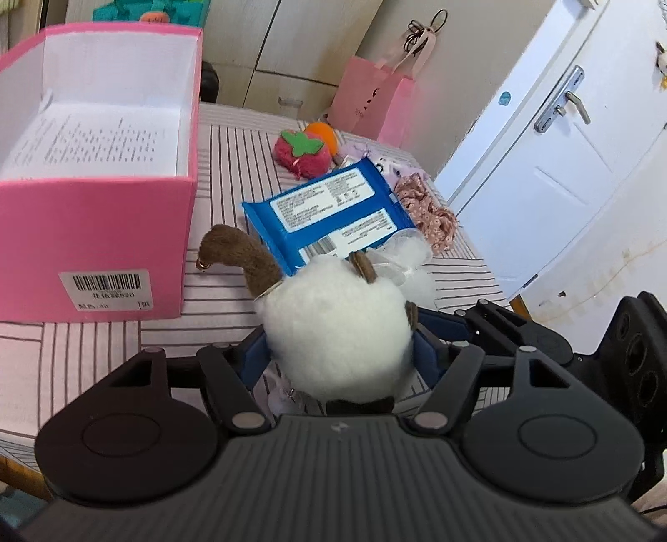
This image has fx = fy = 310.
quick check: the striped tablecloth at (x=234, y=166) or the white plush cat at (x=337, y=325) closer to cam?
the white plush cat
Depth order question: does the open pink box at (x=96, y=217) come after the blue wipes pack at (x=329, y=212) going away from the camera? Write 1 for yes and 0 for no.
0
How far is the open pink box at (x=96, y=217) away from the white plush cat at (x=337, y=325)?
~10.8 centimeters
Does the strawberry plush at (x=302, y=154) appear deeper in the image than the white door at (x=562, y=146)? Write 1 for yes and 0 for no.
0
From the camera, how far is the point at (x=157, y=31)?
~22.5 centimeters
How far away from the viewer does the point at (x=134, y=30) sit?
~21.0 centimeters
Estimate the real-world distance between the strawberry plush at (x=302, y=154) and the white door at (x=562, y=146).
~79.8 centimeters
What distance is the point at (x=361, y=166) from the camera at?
~27.9 centimeters
